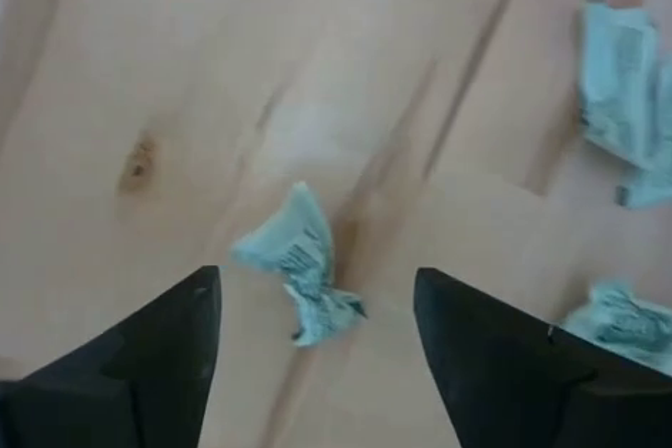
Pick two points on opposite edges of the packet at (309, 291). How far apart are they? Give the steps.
Actual size: about 4.4 cm
Edge pixels: (270, 216), (332, 335)
Size in pixels = sqrt((332 - 270)^2 + (335 - 216)^2) = 134 px
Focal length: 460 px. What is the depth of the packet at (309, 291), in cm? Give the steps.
Depth = focal length * actual size / size in pixels = 460 * 4.4 / 134 = 15.1 cm
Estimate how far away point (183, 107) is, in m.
0.132
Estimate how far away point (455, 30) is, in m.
0.142
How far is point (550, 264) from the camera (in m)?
0.162
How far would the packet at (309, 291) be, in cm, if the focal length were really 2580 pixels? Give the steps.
Depth = focal length * actual size / size in pixels = 2580 * 4.4 / 134 = 84.7 cm
